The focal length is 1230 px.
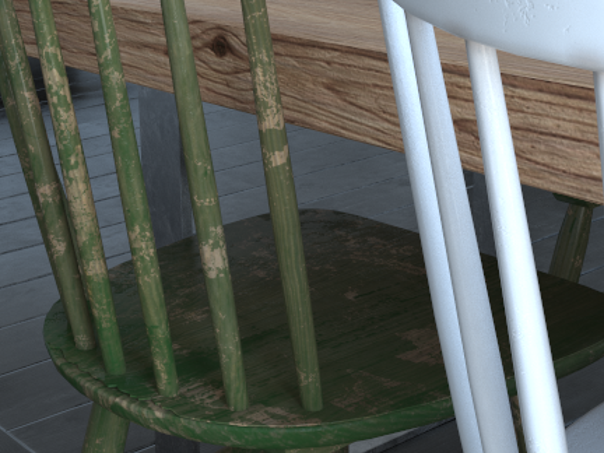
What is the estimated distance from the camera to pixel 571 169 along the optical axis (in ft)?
2.19

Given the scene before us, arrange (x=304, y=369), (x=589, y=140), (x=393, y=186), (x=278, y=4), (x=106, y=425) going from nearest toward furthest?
(x=589, y=140)
(x=304, y=369)
(x=278, y=4)
(x=106, y=425)
(x=393, y=186)

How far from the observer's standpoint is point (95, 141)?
11.1 ft

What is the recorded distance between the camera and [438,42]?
77 centimetres

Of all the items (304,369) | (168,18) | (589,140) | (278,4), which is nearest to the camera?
(589,140)

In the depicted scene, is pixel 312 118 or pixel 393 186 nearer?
pixel 312 118

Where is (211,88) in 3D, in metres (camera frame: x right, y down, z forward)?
(-0.07, -0.10, 0.89)

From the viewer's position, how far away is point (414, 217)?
2.73 m

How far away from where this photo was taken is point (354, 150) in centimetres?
326

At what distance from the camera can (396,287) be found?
113 centimetres

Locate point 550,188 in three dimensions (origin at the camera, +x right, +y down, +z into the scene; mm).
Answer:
(134, -22, 680)

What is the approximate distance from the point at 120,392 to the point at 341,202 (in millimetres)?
1923

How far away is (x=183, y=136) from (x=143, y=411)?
0.23 metres

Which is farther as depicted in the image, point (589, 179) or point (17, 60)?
point (17, 60)

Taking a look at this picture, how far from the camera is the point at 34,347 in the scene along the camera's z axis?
209 centimetres

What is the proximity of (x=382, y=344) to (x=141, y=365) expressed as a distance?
0.19 metres

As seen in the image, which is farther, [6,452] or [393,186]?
[393,186]

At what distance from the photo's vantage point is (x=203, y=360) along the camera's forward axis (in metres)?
0.99

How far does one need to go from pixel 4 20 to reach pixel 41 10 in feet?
0.23

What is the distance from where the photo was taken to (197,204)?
82cm

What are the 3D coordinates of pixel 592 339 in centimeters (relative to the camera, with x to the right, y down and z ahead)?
(23, 9, 102)

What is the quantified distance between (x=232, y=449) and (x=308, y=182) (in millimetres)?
1747

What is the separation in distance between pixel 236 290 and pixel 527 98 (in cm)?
50
